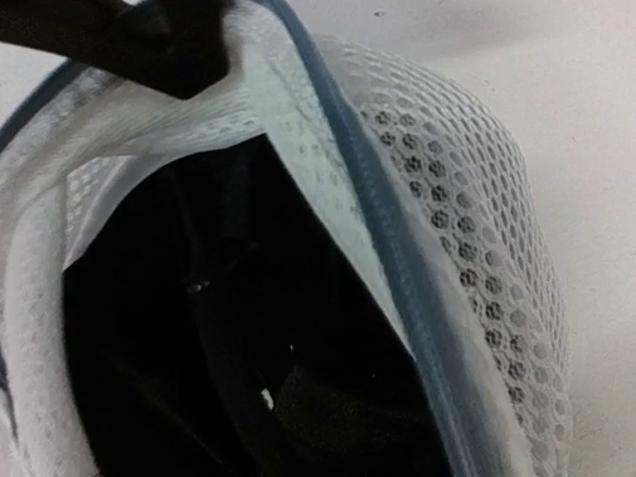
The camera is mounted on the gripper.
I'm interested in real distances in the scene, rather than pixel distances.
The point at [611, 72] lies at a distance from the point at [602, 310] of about 5.1 inches.
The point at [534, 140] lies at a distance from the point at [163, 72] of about 5.9 inches.
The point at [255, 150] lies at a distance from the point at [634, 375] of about 6.5 inches.
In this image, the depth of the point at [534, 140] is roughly 6.6 inches.
